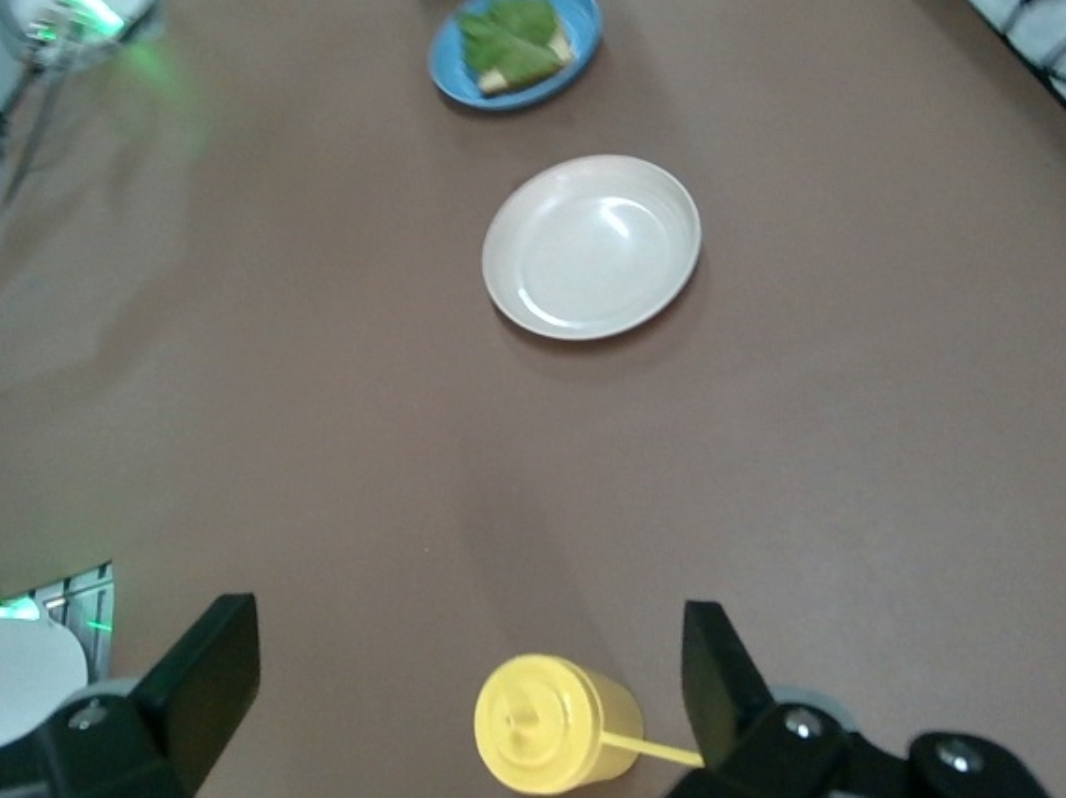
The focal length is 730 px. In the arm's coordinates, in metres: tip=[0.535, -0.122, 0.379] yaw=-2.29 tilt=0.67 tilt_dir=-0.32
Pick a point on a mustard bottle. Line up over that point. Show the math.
Mustard bottle: at (548, 720)
Where the gripper would land: (673, 692)
Error right in the image ≈ -0.040 m
Error up in the image ≈ -0.018 m
Image right, in the arm's axes = (cos(yaw), sin(yaw)) = (cos(-2.29), sin(-2.29)) = (-0.659, -0.752)
Image up, in the arm's axes = (-sin(yaw), cos(yaw)) = (0.752, -0.659)
Move = error right * image right + error up * image up = -0.040 * (-0.659, -0.752) + (-0.018) * (0.752, -0.659) = (0.013, 0.042) m
Target = tip + move = (0.535, -0.122) + (0.013, 0.042) = (0.548, -0.080) m
Distance to move = sqrt(0.013^2 + 0.042^2) = 0.044 m
Lined up before moving (within 0.02 m)? 0.044 >= 0.02, so no
